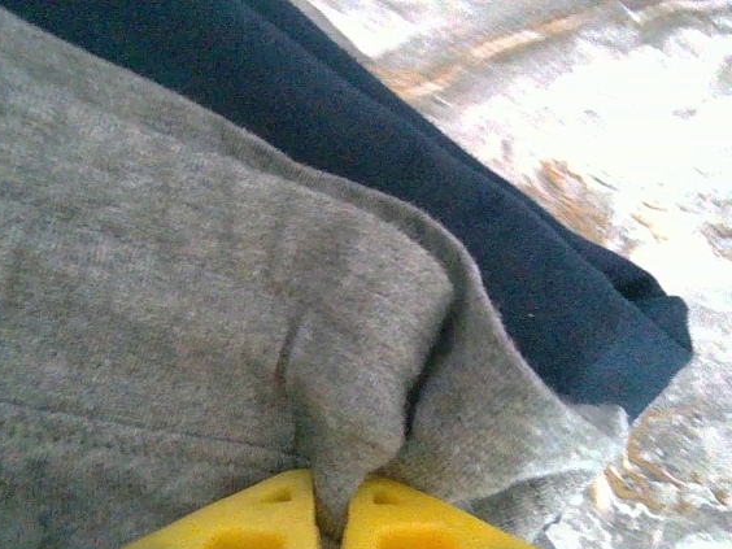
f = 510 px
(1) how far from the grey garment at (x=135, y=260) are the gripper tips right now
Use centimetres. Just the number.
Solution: 5.7
